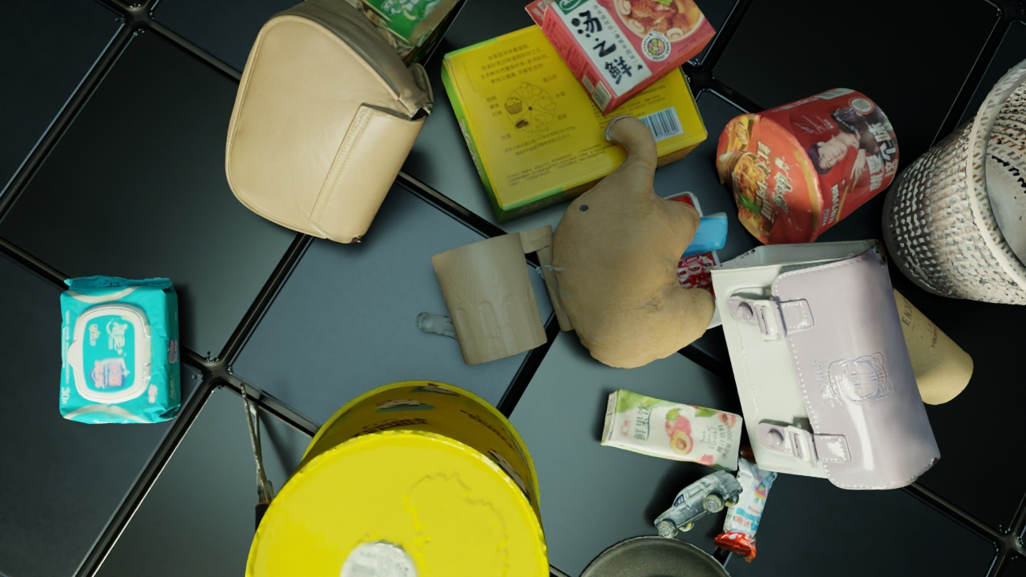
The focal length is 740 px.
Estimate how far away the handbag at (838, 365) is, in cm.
63.5
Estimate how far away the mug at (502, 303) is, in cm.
67.8
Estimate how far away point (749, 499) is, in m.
0.687
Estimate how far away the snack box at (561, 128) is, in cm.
70.1
